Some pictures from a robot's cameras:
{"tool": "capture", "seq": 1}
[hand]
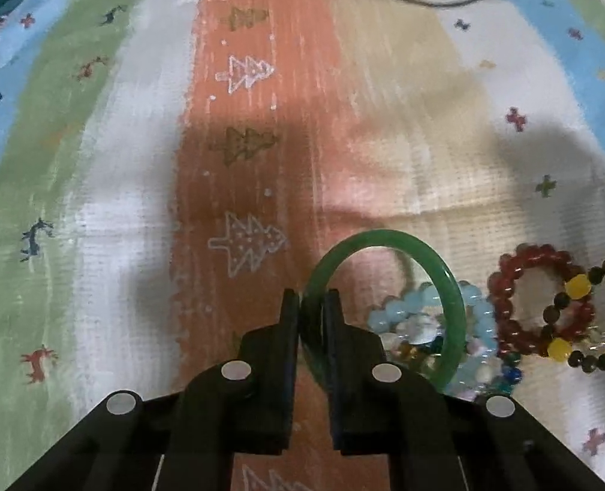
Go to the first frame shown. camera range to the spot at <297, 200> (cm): 20.4
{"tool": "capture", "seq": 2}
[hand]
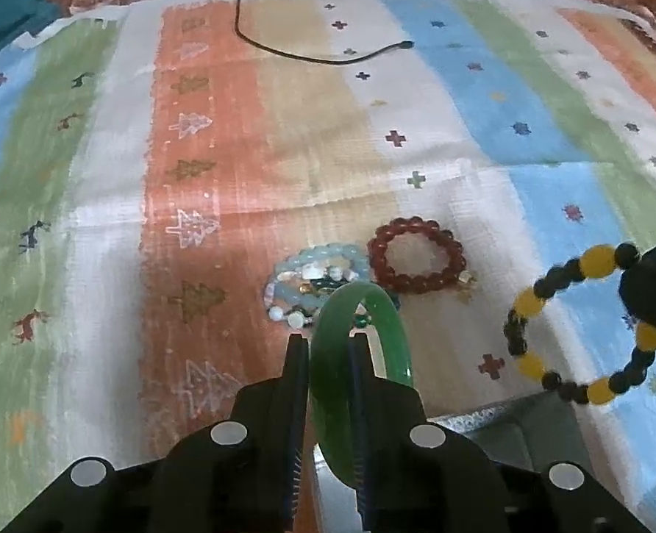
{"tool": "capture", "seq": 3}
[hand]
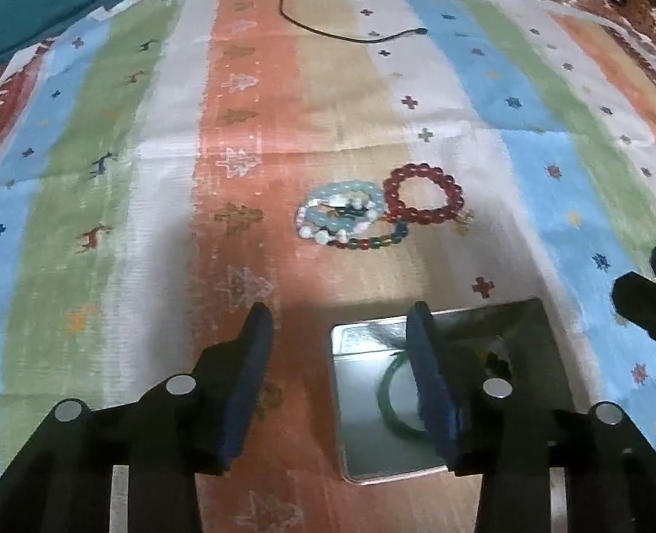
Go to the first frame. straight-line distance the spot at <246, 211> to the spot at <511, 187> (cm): 16.2
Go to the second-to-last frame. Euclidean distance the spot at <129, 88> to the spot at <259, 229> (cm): 25.1
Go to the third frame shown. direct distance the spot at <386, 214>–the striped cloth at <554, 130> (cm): 25.7
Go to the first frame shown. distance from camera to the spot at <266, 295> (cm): 18.7
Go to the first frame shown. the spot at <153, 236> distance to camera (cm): 19.5
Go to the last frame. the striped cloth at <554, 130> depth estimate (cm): 39.1
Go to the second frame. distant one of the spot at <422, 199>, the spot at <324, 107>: spot at <324, 107>
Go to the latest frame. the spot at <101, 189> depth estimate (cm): 32.2
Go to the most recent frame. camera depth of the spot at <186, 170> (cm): 33.7
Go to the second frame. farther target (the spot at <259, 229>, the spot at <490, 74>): spot at <490, 74>
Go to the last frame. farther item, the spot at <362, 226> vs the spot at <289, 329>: spot at <362, 226>
